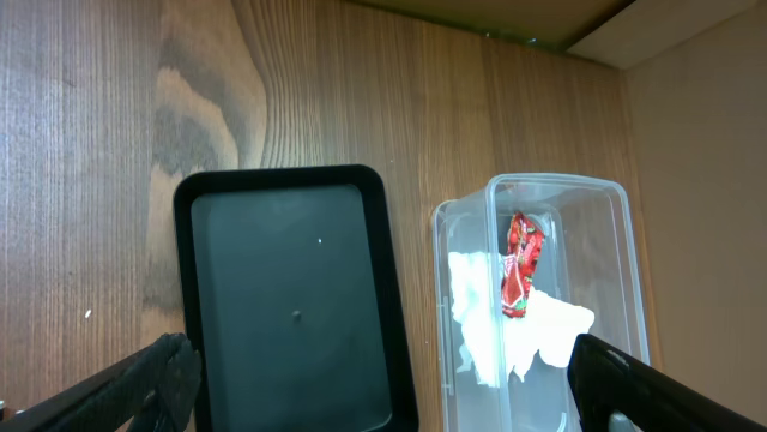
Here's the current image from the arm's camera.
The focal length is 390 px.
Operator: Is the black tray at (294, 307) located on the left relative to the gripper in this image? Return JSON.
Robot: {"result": true}
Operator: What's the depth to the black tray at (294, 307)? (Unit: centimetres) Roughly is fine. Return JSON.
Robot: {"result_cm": 37}
